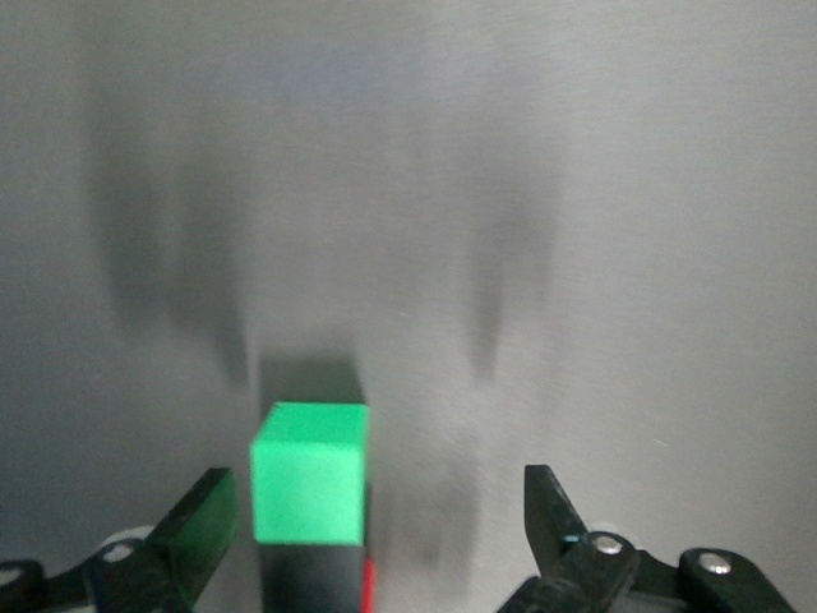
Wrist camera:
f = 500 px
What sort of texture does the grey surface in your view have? Fine brushed lines
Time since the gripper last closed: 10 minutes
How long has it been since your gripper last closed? It has been 10 minutes since my gripper last closed.
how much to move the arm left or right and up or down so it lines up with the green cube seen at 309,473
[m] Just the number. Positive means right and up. -0.021, +0.014
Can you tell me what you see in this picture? I see a bright green cube next to a black block with a bit of red beside it, between my two open black gripper fingers, against a shiny grey surface with blurry shadows.
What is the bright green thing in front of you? A cube
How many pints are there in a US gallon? Eight pints
